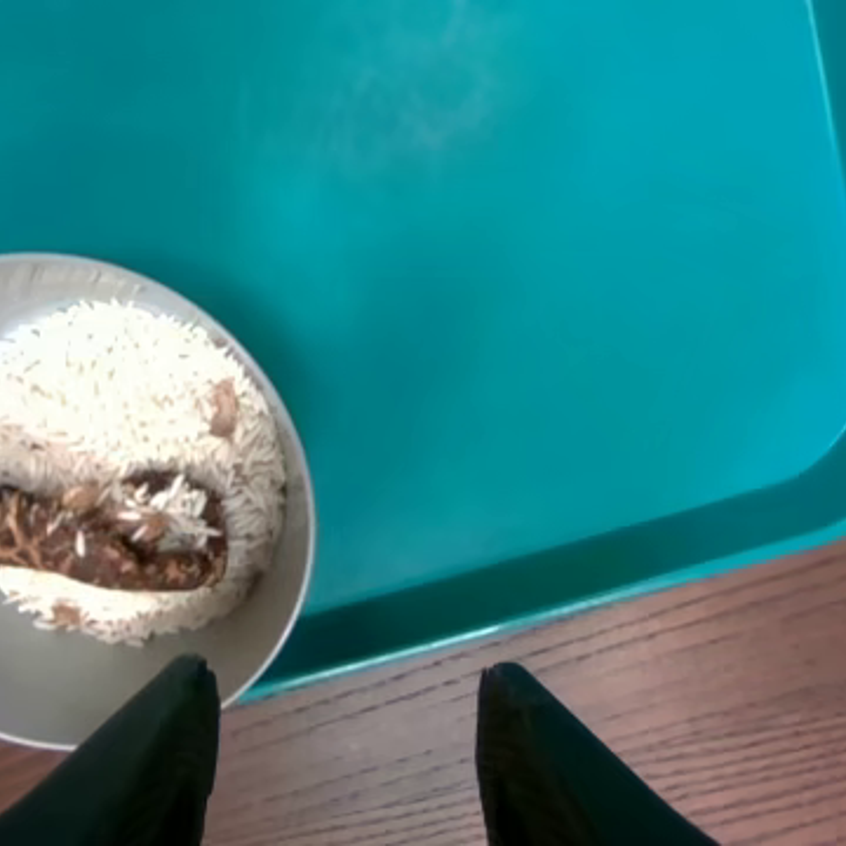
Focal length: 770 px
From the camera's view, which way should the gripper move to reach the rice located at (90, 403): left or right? left
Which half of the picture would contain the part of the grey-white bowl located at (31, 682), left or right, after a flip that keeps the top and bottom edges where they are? right
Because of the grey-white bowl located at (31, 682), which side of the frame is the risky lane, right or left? left
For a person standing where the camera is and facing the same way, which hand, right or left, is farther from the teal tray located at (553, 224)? left
